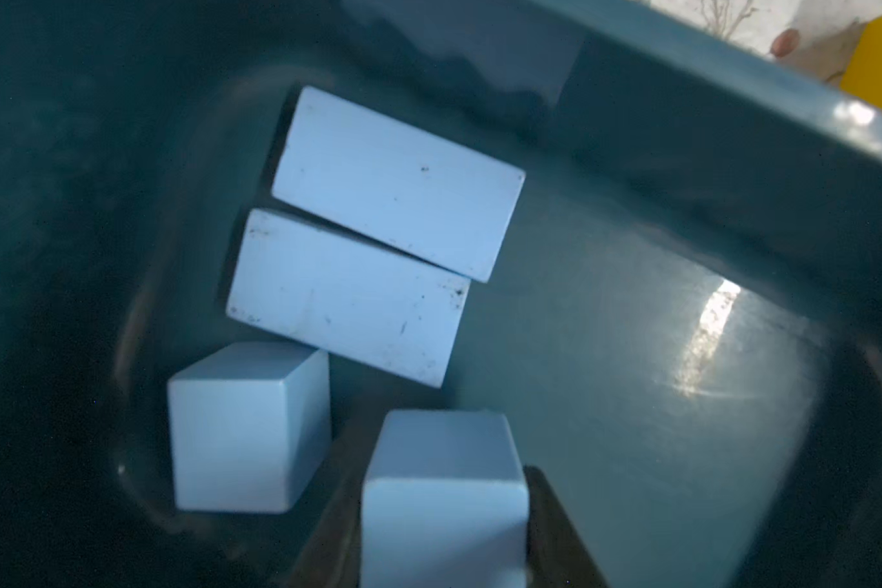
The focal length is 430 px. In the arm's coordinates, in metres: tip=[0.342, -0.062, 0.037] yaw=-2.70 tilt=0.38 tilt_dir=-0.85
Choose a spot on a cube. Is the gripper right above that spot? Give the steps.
Cube: at (444, 497)
Where the gripper would land: (456, 487)
Offset right in the picture ≈ 0.000 m
Offset up in the picture ≈ 0.012 m (as if seen from straight overhead; perspective puts the point's pixel below the landing spot)
Picture right, in the arm's axes = (cos(yaw), sin(yaw)) = (cos(-2.70), sin(-2.70)) = (-0.904, -0.427)
Picture up, in the arm's axes = (-sin(yaw), cos(yaw)) = (0.427, -0.904)
Move = offset right × picture right + offset up × picture up = 0.000 × (-0.904, -0.427) + 0.012 × (0.427, -0.904) = (0.005, -0.011) m
Target = tip + move = (0.342, -0.062) + (0.005, -0.011) = (0.347, -0.073) m
Distance to move = √(0.005² + (-0.011)²) = 0.012 m
Lined up (within 0.02 m)? 0.012 < 0.02, so yes
